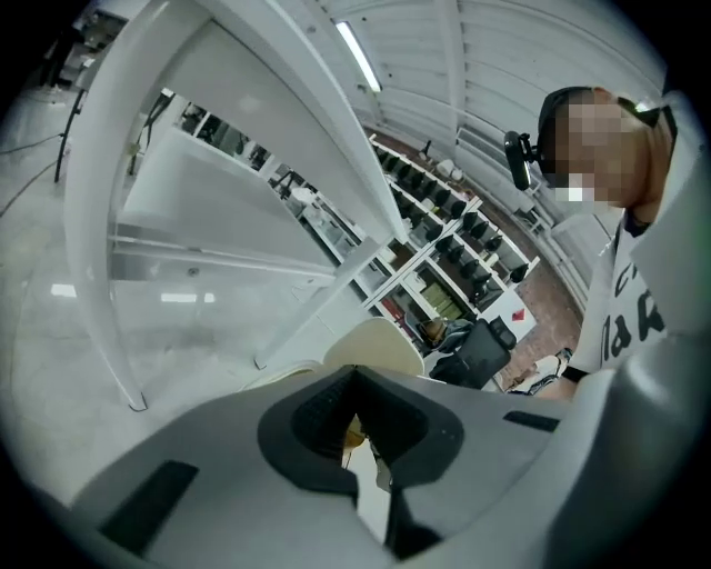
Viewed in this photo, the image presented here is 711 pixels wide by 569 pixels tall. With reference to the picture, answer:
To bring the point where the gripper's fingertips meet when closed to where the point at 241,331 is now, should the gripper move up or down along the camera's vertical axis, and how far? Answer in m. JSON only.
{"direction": "down", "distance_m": 0.180}

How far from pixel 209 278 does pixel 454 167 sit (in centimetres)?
284.9

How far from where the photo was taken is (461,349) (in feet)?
3.993

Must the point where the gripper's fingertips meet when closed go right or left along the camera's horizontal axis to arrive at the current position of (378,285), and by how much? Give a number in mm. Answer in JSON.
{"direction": "right", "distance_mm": 307}

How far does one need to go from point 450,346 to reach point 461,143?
8.679 feet

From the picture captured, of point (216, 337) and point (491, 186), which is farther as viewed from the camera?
point (491, 186)

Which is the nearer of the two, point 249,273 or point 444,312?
point 249,273

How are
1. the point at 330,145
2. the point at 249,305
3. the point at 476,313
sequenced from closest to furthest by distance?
the point at 330,145 < the point at 249,305 < the point at 476,313

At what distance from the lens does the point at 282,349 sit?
826 millimetres

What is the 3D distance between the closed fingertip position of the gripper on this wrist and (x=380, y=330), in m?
0.250

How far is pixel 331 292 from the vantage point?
1.619ft

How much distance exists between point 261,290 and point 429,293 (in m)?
1.918

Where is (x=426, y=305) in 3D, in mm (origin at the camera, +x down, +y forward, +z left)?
(263, 1949, -875)

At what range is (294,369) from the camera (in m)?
0.355

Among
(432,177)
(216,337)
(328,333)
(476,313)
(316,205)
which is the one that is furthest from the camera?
(316,205)

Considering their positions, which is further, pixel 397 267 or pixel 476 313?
pixel 397 267

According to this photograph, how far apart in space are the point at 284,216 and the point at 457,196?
2.125 meters

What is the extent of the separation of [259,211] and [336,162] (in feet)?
0.996

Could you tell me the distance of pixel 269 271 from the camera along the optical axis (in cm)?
27.5

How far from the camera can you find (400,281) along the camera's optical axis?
2019 millimetres

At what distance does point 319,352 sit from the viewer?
1.009 meters

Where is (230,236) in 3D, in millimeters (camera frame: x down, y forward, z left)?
(-78, 234, 203)

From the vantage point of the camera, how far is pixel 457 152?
6.168 ft

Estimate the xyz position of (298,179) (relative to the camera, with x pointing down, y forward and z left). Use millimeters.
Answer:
(-2389, 3376, 1285)

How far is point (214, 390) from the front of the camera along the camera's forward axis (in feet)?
1.455

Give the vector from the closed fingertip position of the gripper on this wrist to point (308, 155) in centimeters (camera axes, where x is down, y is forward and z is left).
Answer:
(-17.6, 2.4, 5.2)

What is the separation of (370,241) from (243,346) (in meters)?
0.717
